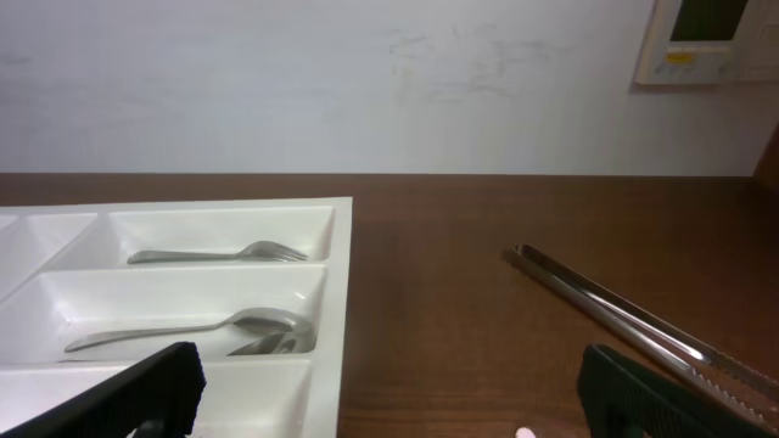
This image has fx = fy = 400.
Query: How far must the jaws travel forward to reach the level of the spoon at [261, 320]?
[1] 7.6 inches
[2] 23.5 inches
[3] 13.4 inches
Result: [1] 7.6 inches
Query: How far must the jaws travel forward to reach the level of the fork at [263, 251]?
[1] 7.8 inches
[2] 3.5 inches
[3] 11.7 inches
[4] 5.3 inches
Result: [3] 11.7 inches
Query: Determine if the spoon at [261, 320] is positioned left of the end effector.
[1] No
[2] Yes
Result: [2] Yes
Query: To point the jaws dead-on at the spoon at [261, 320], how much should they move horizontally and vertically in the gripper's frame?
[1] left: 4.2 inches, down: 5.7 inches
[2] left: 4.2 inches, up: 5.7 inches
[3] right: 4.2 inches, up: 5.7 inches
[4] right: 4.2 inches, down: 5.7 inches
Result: [1] left: 4.2 inches, down: 5.7 inches
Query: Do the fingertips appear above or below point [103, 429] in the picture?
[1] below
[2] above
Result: [2] above
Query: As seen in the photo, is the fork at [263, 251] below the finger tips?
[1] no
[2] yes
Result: [1] no
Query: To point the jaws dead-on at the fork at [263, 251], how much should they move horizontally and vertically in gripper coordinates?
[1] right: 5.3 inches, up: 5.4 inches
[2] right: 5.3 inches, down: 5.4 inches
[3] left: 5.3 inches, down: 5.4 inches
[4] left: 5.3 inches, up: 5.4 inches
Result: [3] left: 5.3 inches, down: 5.4 inches
